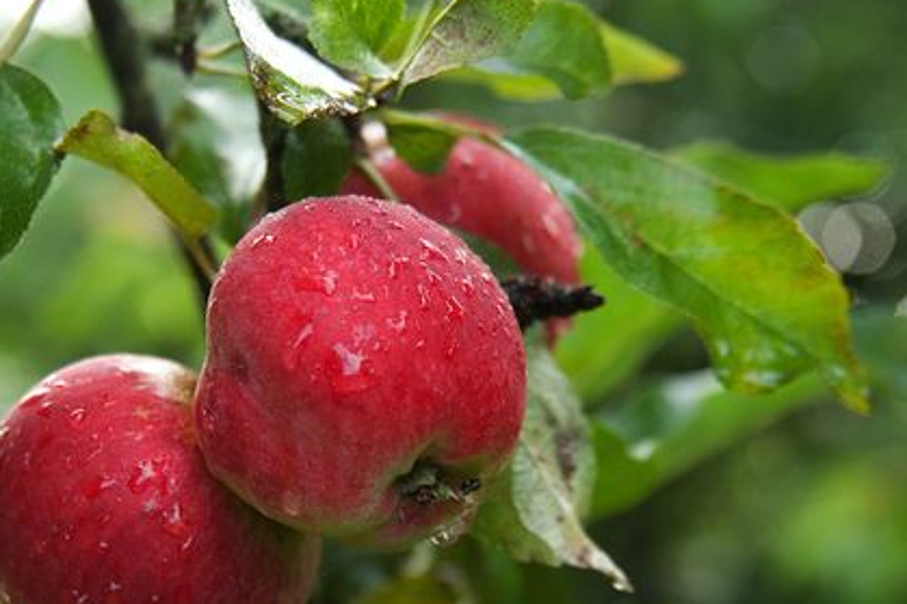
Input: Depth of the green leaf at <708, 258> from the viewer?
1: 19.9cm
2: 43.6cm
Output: 2
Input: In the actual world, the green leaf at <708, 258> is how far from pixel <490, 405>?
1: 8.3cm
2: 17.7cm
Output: 1
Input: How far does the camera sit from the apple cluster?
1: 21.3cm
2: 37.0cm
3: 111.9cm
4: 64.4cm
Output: 2
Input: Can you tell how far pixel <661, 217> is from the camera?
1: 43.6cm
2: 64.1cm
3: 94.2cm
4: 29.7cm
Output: 1
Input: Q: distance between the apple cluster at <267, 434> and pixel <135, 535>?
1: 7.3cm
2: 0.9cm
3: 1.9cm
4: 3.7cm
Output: 4
